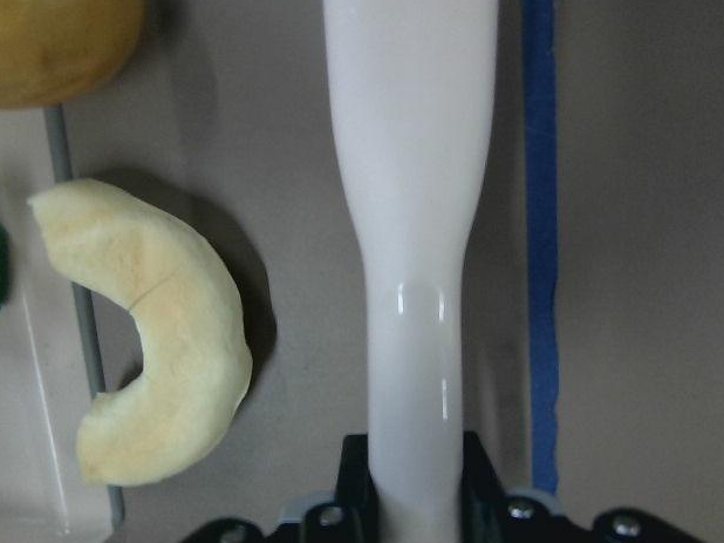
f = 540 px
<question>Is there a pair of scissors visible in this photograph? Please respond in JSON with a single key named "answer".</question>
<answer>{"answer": "no"}</answer>
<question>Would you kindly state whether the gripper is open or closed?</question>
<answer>Closed around the white object</answer>
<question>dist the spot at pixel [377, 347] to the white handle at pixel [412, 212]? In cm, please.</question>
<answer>Roughly 3.3 centimeters.</answer>
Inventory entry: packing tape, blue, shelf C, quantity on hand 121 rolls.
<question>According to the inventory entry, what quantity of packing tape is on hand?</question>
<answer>121 rolls</answer>
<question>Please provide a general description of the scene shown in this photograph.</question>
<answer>A glossy white object with a narrow neck extends down the middle of the view, over a grey surface, to a dark gripper at the bottom edge. To the left lie a pale yellow curved item and part of a rounded yellowish-brown object, near a thin grey rod and a pale tray-like surface. A strip of blue tape runs along the surface on the right.</answer>
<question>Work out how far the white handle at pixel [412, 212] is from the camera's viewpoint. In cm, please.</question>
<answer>Roughly 12.1 centimeters.</answer>
